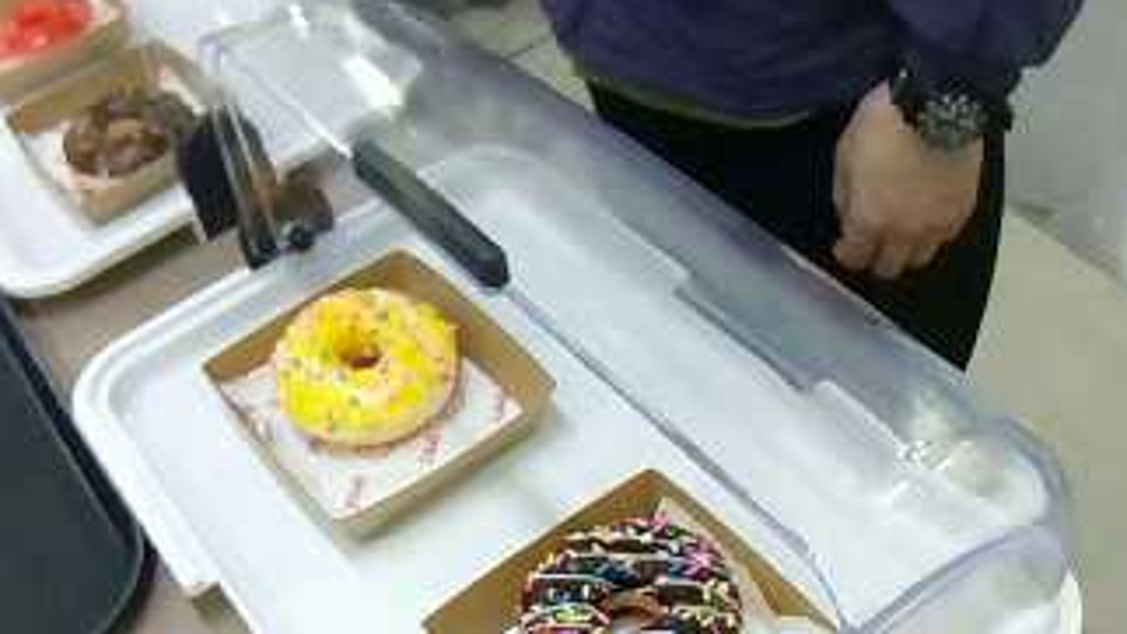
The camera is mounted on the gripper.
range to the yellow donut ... 64 centimetres.
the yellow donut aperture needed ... 9 centimetres.
